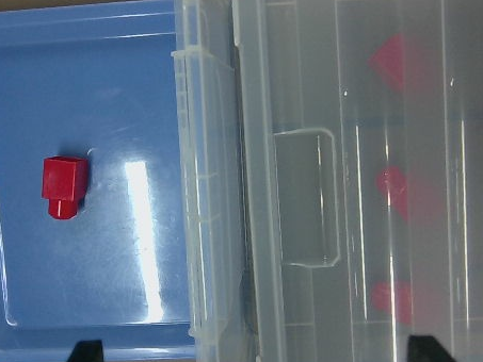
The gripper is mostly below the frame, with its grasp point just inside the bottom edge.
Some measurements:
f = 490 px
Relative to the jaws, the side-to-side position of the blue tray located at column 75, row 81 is 0.147 m left.
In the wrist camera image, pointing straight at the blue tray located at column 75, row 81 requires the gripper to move up.
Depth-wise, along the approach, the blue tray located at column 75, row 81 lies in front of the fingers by 0.329 m.
